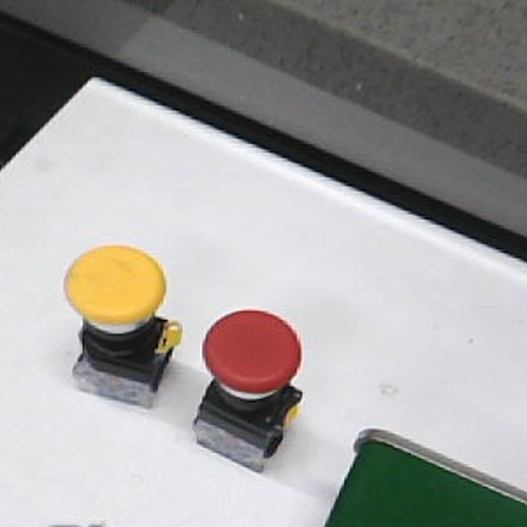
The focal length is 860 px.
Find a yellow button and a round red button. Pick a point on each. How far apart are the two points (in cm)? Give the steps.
Yellow button: at (115, 285), depth ≈ 33.4 cm
Round red button: at (252, 352), depth ≈ 33.0 cm
Difference across the image ≈ 6.0 cm
Depth difference = 33.4 − 33.0 = 0.4 cm
Straight-line distance = √(difference across the image² + depth difference²) = √(6.0² + 0.4²) = 6.0 cm
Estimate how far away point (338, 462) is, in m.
0.393
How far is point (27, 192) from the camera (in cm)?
44.2
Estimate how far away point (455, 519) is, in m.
0.316
